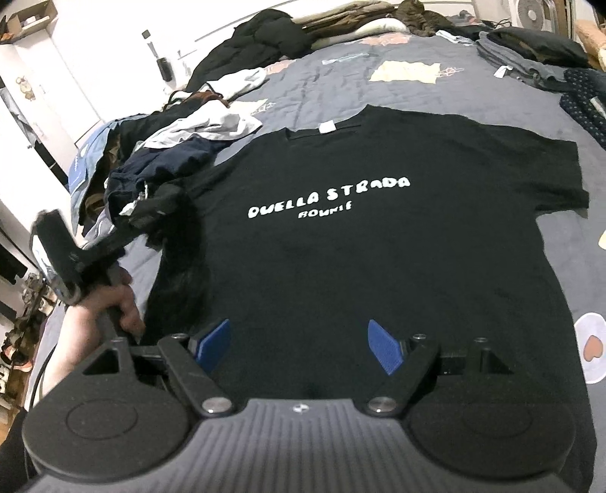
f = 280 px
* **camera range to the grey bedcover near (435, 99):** 46.2 cm
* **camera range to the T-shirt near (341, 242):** 30.3 cm
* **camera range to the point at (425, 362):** 7.3 cm
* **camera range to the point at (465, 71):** 51.9 cm
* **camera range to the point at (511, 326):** 18.0 cm
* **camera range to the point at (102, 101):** 159.8 cm
